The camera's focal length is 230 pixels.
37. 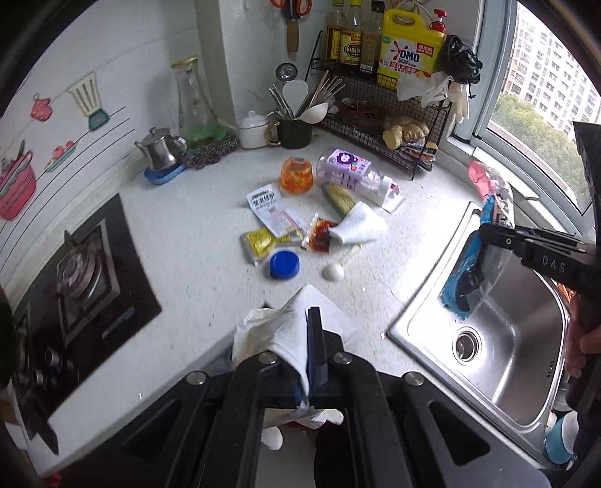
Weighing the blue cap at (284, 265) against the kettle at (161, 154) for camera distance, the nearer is the blue cap.
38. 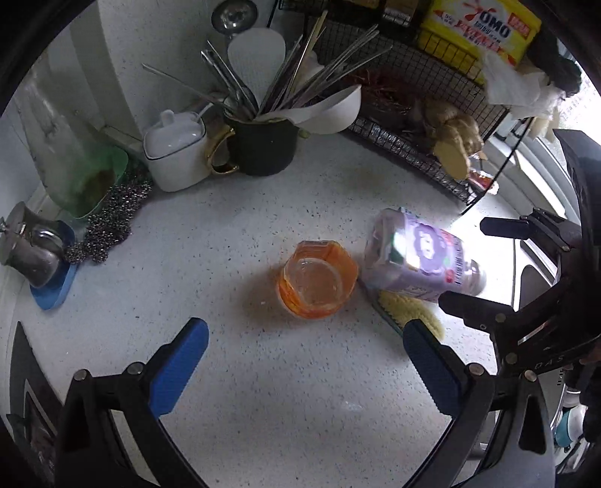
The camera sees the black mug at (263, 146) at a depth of 220 mm.
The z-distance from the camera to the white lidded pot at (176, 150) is 189 mm.
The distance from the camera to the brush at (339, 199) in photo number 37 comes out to 390 mm.
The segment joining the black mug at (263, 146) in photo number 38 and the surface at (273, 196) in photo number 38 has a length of 59 mm.
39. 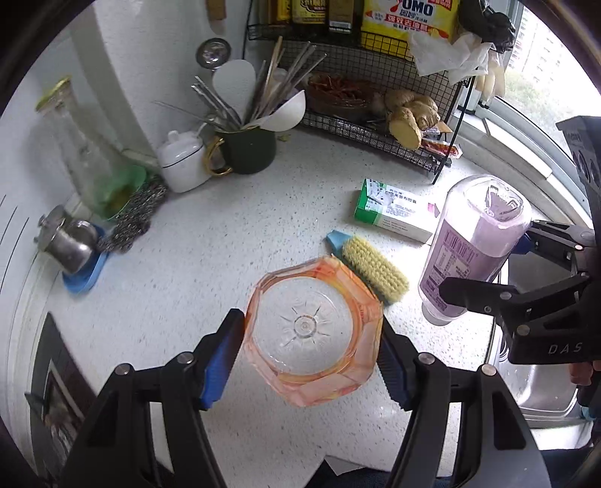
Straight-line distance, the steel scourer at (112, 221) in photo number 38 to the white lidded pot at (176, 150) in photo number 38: 109 mm.
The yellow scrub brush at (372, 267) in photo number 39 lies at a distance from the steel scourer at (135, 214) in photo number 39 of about 329 mm.
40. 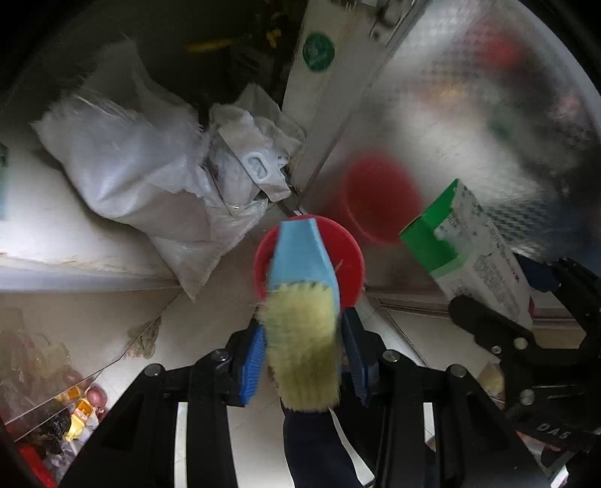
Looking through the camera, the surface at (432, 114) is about 152 mm away.
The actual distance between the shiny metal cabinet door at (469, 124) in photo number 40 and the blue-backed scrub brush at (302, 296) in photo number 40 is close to 185 mm.
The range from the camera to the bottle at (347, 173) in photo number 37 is 366 mm.
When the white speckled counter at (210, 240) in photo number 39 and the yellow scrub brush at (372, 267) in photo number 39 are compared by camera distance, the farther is the white speckled counter.
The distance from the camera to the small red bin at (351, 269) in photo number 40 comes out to 482 mm.
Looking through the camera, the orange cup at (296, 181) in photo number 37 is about 401 mm away.
